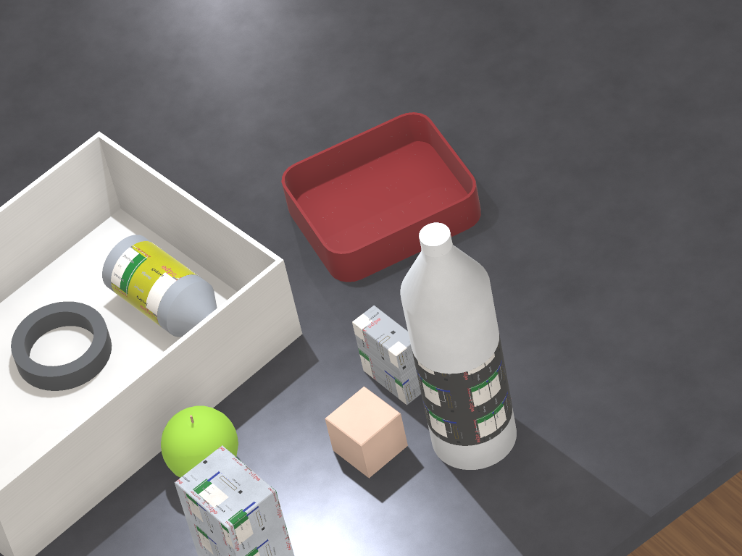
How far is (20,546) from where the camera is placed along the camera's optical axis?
3.06 m

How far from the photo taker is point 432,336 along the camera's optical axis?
2.92 m

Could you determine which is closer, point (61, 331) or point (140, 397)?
point (140, 397)

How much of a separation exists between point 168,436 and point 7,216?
0.34 metres

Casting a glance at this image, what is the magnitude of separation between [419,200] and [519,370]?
0.27 m

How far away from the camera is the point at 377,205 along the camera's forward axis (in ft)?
10.95

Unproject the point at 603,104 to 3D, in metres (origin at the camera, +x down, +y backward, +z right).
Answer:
(-0.194, -3.391, 0.261)

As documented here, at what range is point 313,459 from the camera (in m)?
3.12

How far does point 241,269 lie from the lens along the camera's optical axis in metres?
3.23

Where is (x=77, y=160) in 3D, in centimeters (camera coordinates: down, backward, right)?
(-12.8, -329.8, -32.0)

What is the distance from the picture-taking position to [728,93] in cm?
337.4

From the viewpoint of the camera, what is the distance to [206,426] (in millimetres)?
3075

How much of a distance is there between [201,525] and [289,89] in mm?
734

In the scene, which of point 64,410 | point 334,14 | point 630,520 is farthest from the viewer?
point 334,14

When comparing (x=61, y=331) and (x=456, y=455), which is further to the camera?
(x=61, y=331)

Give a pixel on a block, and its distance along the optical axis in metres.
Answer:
(366, 431), 3.060 metres

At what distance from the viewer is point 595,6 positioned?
11.474 feet

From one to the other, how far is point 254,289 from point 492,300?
0.31 m
